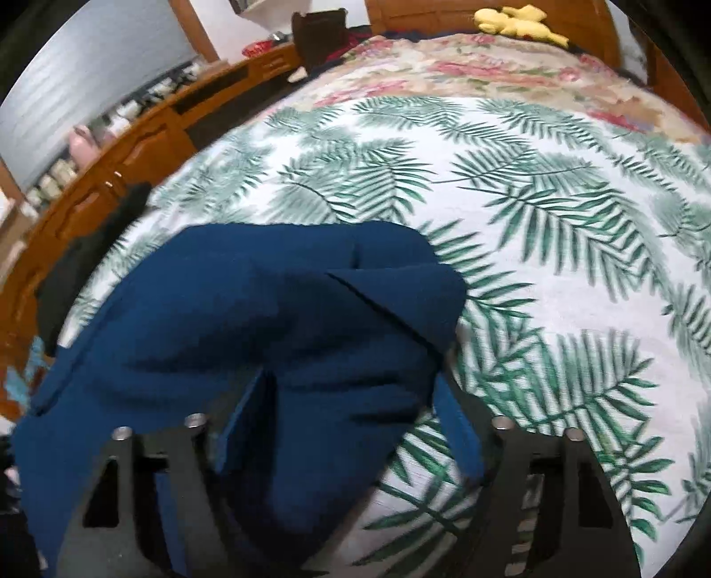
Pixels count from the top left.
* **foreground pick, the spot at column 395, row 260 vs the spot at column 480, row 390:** The spot at column 480, row 390
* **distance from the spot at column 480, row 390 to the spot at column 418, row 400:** 0.029 m
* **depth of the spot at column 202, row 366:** 0.120 m
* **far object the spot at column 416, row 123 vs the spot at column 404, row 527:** The spot at column 416, row 123
